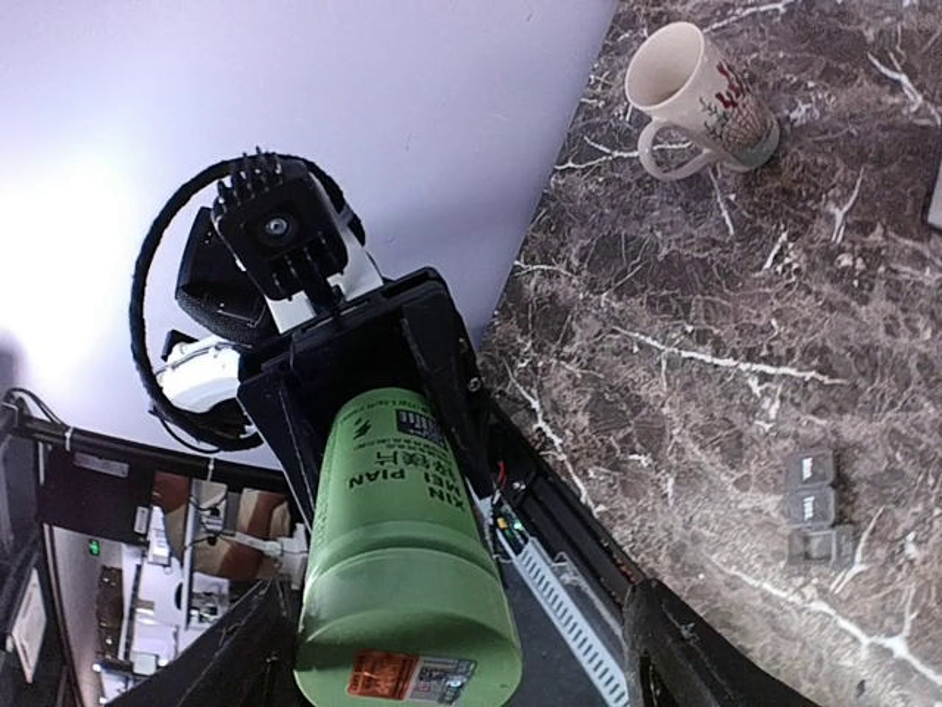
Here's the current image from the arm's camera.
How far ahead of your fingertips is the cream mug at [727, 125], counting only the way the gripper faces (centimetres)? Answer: I'd say 34.8 cm.
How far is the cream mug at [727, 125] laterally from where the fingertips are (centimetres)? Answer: Probably 23.1 cm to the right.
